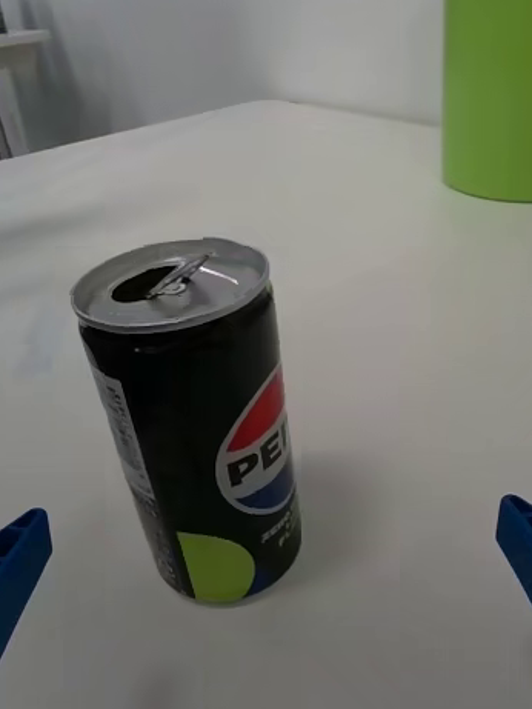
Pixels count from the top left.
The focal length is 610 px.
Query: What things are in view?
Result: A drink can, a green object, a white table and blue gripper tips.
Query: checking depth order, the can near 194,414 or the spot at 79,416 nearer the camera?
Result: The can near 194,414.
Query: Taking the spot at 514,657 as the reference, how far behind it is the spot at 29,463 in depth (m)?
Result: Roughly 0.09 metres.
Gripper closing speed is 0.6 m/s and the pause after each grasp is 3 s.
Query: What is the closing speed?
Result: The gripper closing speed is 0.6 m/s.
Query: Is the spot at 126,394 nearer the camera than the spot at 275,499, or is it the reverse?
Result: The spot at 126,394.
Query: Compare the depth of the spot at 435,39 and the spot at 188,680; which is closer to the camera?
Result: The spot at 188,680.
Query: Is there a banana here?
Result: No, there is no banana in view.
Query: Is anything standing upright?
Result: Yes, the can is.
